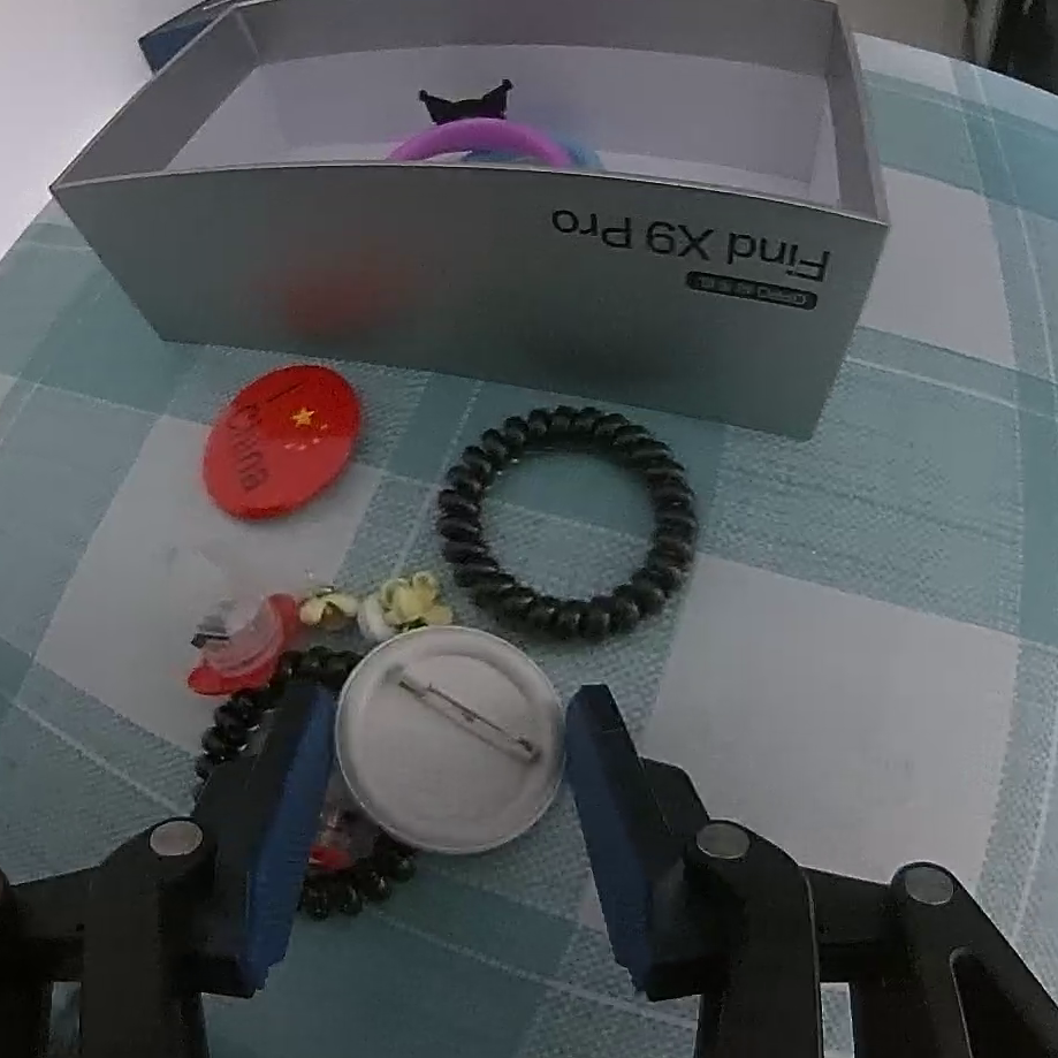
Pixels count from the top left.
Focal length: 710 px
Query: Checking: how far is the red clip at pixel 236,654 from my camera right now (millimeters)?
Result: I'd estimate 129 millimeters.
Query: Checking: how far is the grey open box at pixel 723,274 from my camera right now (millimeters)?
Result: I'd estimate 110 millimeters.
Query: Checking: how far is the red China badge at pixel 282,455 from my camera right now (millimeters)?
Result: I'd estimate 160 millimeters.
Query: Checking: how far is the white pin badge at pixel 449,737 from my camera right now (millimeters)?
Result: I'd estimate 121 millimeters.
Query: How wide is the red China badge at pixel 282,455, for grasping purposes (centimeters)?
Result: Close to 4.3 centimeters.
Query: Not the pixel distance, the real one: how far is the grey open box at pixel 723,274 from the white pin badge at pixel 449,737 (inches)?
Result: Roughly 3.7 inches in a straight line.
